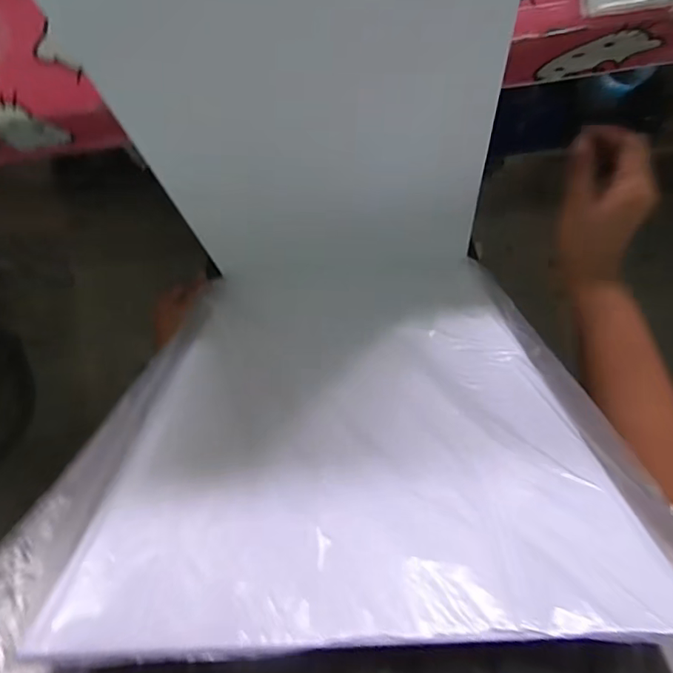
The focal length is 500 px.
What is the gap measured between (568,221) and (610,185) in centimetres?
3.8

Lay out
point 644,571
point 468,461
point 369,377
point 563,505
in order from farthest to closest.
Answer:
point 369,377 > point 468,461 > point 563,505 > point 644,571

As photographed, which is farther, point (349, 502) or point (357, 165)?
point (357, 165)

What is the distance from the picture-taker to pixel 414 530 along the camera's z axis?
0.747ft

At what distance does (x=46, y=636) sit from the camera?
209mm

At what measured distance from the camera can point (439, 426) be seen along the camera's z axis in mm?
284

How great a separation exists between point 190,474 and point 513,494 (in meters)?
0.16

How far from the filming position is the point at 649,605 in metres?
0.19

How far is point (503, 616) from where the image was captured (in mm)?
194

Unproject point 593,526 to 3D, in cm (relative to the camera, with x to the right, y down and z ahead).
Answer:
(10.6, 7.7, 22.6)

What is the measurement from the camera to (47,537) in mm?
238

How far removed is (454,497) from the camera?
9.52 inches

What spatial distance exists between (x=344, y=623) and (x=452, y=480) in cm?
8.3

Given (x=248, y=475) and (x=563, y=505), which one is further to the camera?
(x=248, y=475)

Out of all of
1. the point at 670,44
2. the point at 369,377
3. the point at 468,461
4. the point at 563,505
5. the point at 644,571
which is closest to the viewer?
the point at 644,571

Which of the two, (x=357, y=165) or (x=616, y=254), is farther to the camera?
(x=357, y=165)

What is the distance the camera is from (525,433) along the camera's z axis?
0.28 m

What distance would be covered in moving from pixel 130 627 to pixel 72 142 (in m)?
0.39

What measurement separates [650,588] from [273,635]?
0.454 feet

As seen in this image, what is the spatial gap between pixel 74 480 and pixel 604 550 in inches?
10.01

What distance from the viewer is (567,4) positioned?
13.25 inches

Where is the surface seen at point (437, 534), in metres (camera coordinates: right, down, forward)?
(0.042, 0.081, 0.225)

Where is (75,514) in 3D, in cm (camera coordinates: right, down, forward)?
(-13.2, 8.7, 25.3)
